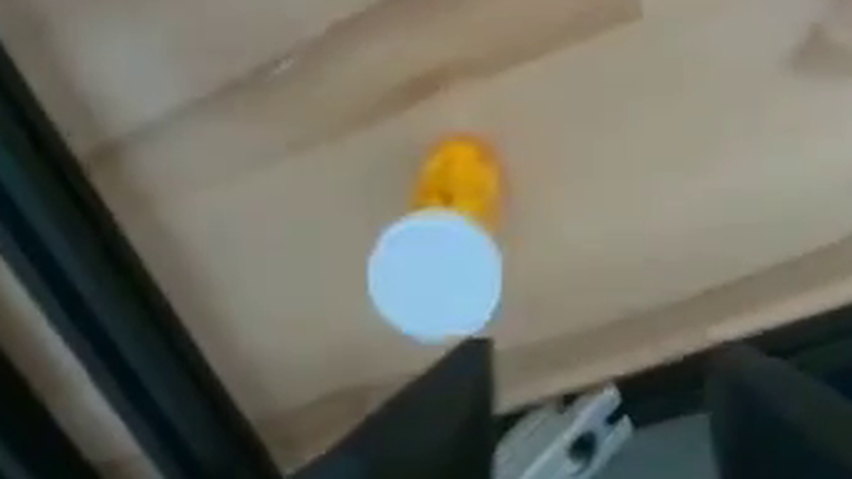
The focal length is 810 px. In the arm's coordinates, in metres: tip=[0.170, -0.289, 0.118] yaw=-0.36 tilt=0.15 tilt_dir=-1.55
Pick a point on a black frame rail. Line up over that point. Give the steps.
Black frame rail: at (8, 184)
Spot straight below the gripper: (546, 102)
Offset right in the image ≈ -0.135 m
Offset up in the image ≈ -0.013 m
Image right, in the arm's axes = (cos(yaw), sin(yaw)) = (cos(-0.36), sin(-0.36)) = (0.936, -0.352)
Image up, in the arm's axes = (-sin(yaw), cos(yaw)) = (0.352, 0.936)
Move = offset right × image right + offset up × image up = -0.135 × (0.936, -0.352) + (-0.013) × (0.352, 0.936) = (-0.131, 0.035) m
Target = tip + move = (0.170, -0.289) + (-0.131, 0.035) = (0.039, -0.254) m
Length of the move = √((-0.131)² + 0.035²) = 0.136 m
Lined up to begin with (within 0.02 m)? 0.136 ≥ 0.02, so no
